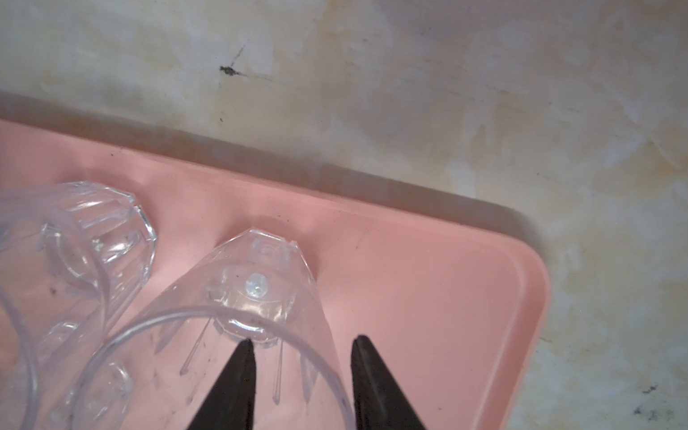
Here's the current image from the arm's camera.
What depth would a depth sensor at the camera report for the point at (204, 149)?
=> ~153 mm
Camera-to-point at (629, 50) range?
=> ~172 mm
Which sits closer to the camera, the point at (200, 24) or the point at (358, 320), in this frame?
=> the point at (200, 24)
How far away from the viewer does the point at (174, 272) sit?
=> ~166 mm
